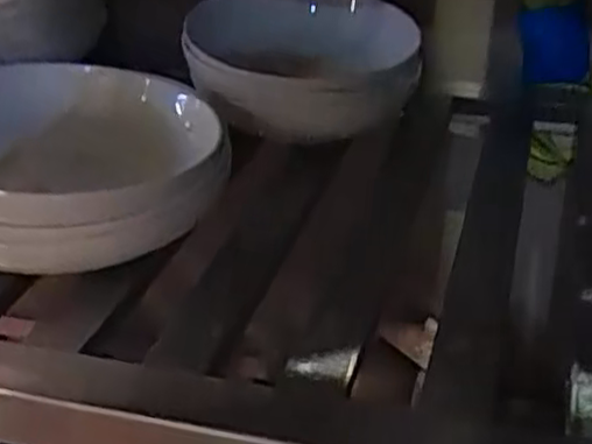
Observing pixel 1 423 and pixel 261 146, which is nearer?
pixel 1 423

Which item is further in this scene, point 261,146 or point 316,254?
point 316,254

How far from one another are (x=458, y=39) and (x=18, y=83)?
35.9 cm

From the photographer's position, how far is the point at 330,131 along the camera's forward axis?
25.82 inches

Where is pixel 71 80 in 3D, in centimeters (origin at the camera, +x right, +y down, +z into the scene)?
(-16.9, -10.7, 63.2)

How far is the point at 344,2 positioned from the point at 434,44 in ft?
0.298

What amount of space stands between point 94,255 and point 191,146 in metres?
0.107

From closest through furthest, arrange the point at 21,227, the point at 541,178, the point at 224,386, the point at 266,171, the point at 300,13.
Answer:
the point at 224,386 → the point at 21,227 → the point at 266,171 → the point at 300,13 → the point at 541,178

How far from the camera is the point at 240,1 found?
770 millimetres

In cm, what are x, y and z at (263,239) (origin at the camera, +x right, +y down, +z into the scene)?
(-2.5, 1.4, 65.4)

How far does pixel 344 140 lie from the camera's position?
65.8cm

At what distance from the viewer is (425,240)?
0.696 metres

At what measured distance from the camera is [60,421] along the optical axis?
0.457 meters

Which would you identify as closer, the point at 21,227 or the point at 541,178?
the point at 21,227

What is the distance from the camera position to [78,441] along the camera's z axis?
1.506 ft

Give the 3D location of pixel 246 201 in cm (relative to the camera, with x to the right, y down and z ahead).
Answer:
(-3.9, -1.7, 65.7)

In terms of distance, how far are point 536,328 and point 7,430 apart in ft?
1.946

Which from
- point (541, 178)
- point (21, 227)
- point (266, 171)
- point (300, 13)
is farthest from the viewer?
point (541, 178)

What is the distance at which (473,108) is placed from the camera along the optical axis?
77.9 cm

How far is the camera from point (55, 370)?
475 mm

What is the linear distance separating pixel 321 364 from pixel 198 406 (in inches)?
2.82

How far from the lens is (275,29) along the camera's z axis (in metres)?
0.784

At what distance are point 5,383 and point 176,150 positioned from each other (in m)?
0.195
